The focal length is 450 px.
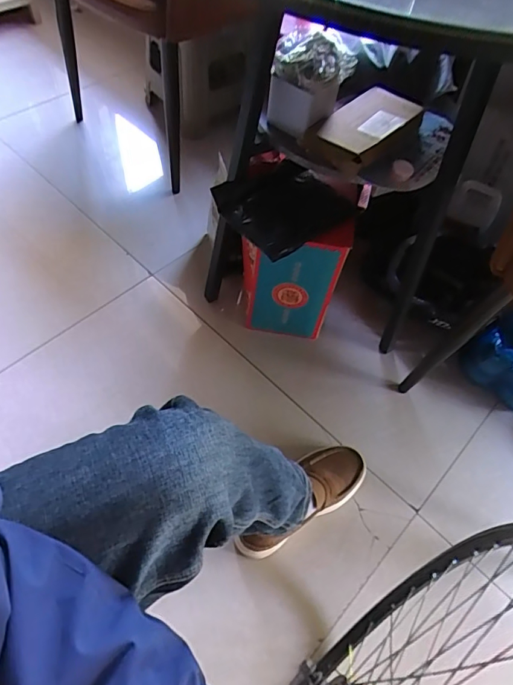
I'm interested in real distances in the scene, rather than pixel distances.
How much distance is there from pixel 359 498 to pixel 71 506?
61.3 cm

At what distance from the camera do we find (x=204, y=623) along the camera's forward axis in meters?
0.738

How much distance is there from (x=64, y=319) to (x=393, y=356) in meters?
0.736

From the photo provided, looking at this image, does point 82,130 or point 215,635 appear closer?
point 215,635

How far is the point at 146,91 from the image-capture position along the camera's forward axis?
1250mm

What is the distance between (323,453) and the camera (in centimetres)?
83.0

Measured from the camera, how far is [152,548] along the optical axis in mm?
350

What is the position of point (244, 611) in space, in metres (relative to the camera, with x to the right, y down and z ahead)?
(-0.019, 0.441, 0.742)

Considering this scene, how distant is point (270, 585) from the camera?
0.760 metres

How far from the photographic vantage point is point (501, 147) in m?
0.919

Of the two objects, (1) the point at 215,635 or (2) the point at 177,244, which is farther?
(2) the point at 177,244

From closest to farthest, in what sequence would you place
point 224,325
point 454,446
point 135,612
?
point 135,612
point 454,446
point 224,325

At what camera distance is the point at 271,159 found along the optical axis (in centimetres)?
85.1

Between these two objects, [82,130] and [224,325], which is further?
[82,130]

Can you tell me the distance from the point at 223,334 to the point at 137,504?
686 mm

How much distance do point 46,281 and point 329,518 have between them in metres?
0.828

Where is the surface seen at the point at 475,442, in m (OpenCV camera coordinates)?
(0.441, 0.202, 0.914)

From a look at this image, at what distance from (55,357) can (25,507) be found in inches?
25.83

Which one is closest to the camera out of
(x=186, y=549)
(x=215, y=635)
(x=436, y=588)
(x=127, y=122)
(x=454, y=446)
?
(x=186, y=549)

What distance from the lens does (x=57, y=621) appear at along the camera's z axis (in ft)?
1.002

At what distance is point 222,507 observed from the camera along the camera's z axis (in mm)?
367

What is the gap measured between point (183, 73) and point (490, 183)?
70.3 cm

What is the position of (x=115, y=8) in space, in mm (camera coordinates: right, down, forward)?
(-238, -565, 766)
